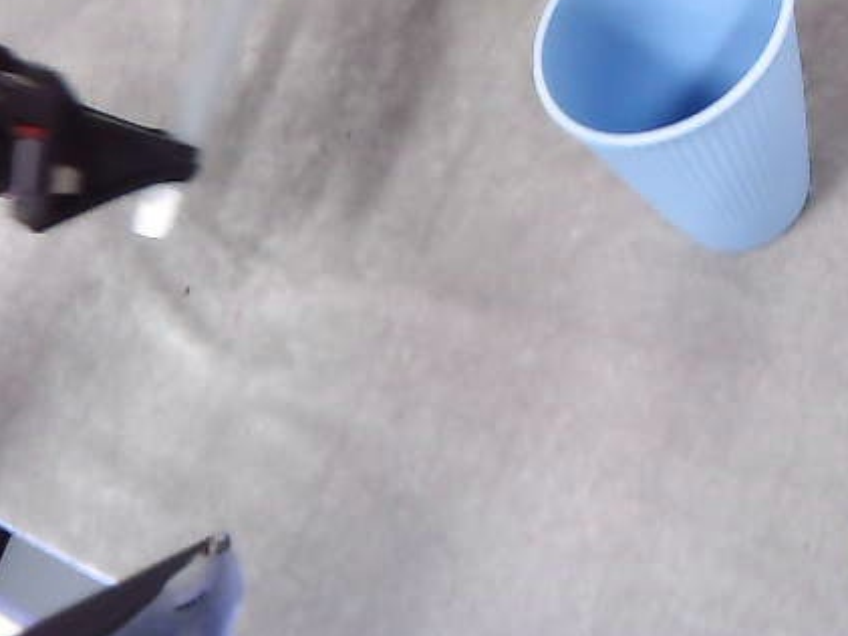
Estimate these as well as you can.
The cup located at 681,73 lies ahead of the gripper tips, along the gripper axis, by 10.2 inches.
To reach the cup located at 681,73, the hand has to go right.
